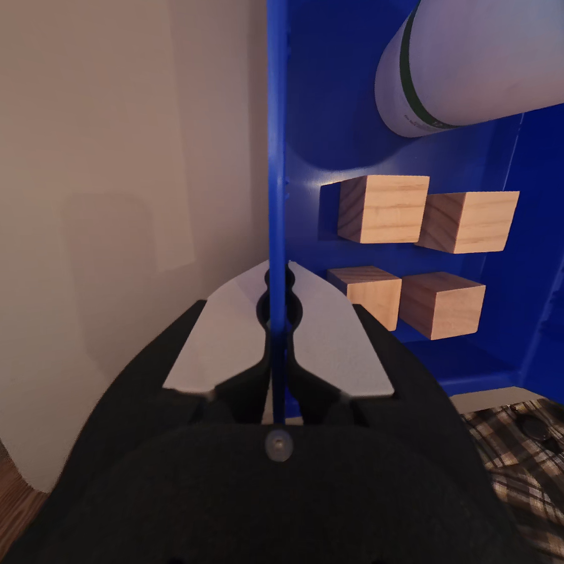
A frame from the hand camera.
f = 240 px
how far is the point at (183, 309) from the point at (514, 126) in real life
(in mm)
around 278 mm
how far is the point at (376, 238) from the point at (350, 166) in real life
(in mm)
around 58 mm
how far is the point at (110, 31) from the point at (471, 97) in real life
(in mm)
around 185 mm
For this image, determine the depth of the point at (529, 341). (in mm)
around 181 mm
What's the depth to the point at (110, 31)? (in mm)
around 128 mm
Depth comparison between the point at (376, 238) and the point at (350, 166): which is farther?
the point at (350, 166)
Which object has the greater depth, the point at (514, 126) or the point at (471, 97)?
the point at (514, 126)
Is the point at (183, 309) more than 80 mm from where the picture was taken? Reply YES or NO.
YES
